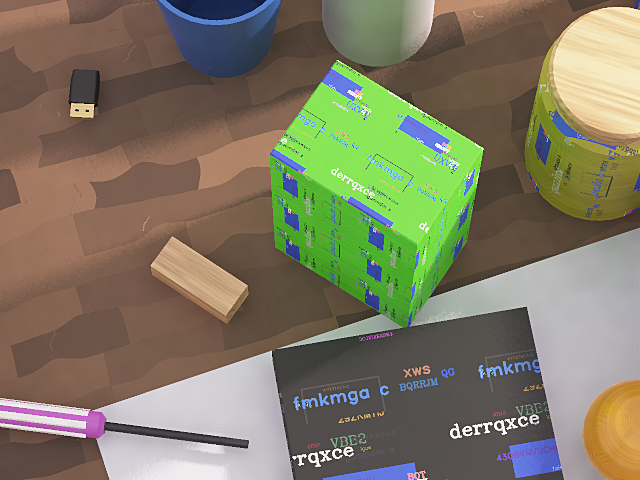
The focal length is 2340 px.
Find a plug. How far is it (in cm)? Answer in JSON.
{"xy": [84, 93], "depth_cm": 142.2}
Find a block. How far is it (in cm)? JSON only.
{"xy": [199, 280], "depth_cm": 137.3}
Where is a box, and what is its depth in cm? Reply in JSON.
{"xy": [373, 193], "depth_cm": 124.2}
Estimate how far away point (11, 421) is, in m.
1.349
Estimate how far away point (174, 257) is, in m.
1.378
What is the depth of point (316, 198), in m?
1.267
